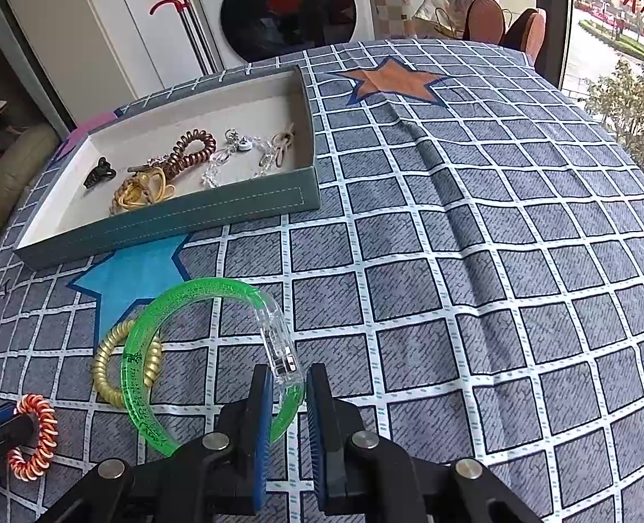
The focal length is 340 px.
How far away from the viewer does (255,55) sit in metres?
1.118

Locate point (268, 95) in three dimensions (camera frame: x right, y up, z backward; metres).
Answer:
(-0.057, 0.192, -0.357)

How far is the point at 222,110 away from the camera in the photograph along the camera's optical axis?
35.9cm

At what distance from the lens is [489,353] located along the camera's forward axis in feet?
0.516

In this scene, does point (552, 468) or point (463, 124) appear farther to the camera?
point (463, 124)

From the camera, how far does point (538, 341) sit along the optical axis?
6.10 inches

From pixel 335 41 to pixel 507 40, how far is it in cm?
68.1

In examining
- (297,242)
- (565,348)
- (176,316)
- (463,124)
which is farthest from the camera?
(463,124)

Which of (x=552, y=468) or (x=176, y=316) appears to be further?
(x=176, y=316)

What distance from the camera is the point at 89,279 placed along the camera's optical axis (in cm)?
22.8

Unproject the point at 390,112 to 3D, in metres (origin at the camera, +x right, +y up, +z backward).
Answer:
(0.068, 0.144, -0.303)

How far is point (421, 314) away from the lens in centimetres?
17.5

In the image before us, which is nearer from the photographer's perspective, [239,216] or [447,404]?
[447,404]

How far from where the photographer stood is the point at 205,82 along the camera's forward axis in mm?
441

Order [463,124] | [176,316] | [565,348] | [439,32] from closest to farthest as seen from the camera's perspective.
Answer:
1. [565,348]
2. [176,316]
3. [463,124]
4. [439,32]

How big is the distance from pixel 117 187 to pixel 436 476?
13.77 inches

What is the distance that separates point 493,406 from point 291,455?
9.9 cm

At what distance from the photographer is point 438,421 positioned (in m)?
0.141

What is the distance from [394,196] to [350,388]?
133 millimetres

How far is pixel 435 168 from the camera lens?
0.795 ft

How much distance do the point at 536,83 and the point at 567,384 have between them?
0.391 metres

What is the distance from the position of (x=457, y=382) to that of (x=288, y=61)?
0.475 meters

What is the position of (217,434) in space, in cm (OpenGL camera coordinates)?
(-2.6, -4.3, -7.5)
